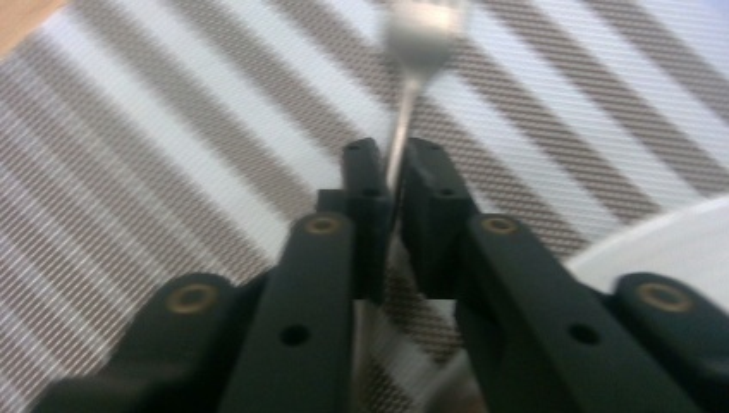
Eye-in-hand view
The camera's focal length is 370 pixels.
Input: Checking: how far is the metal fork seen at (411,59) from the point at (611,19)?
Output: approximately 65mm
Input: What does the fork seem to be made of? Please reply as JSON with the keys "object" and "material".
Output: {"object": "fork", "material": "metal"}
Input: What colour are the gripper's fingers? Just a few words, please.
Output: Black or very dark grey
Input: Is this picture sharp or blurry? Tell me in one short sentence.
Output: The picture is rather blurry, with soft edges on most things.
